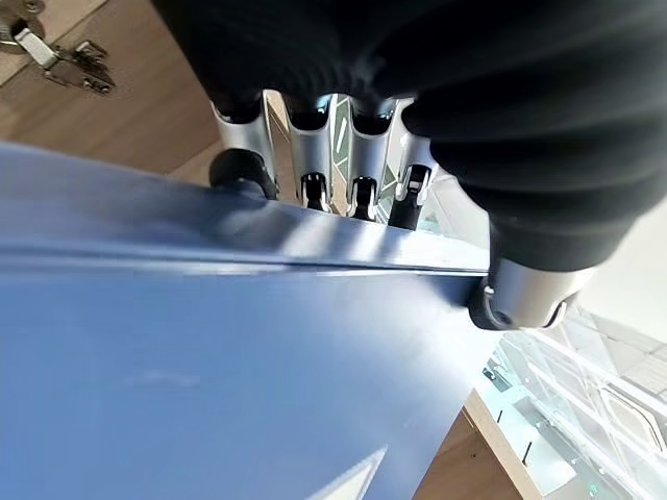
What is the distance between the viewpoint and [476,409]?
306 millimetres

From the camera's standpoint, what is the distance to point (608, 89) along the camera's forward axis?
0.144 feet

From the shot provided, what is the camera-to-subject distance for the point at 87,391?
0.161 feet

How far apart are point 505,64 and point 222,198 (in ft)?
0.200

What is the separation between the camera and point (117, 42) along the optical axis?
252mm

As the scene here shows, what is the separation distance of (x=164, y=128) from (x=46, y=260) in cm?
41.4

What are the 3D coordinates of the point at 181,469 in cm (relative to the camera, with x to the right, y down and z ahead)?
(-3.4, 4.3, 6.9)

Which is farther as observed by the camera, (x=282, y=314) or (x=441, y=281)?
(x=441, y=281)

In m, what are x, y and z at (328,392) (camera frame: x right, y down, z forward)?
(-0.003, 0.035, 0.092)

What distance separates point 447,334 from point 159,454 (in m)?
0.111

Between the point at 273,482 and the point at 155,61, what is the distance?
0.345 metres

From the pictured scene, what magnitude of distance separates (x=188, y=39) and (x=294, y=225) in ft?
0.144

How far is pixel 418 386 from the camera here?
5.27 inches

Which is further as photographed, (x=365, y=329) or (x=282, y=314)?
(x=365, y=329)

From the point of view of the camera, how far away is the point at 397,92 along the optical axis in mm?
64

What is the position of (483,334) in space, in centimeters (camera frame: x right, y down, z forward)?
(7.1, 3.3, 16.2)

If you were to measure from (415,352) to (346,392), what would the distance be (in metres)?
0.037

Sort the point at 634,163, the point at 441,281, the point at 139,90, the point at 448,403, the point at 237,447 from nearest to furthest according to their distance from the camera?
the point at 634,163 < the point at 237,447 < the point at 441,281 < the point at 448,403 < the point at 139,90

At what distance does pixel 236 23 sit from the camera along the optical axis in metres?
0.061

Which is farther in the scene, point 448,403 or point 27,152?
point 448,403

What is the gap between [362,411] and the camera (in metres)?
0.110

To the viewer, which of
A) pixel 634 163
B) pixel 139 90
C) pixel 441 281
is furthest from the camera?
pixel 139 90

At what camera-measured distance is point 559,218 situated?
0.212 ft
